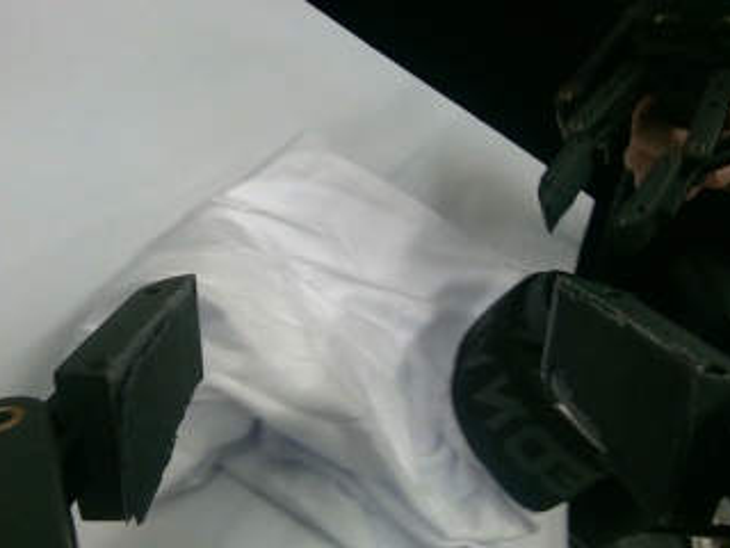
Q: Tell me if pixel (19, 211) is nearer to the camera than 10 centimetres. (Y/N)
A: N.
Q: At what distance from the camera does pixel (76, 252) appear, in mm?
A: It's about 180 millimetres away.
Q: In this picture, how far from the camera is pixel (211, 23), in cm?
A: Roughly 34.8 centimetres.
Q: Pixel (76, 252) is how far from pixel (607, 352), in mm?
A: roughly 178 millimetres
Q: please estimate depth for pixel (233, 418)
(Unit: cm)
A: I'd say 16.1 centimetres.
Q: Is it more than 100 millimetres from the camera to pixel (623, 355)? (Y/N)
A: N.
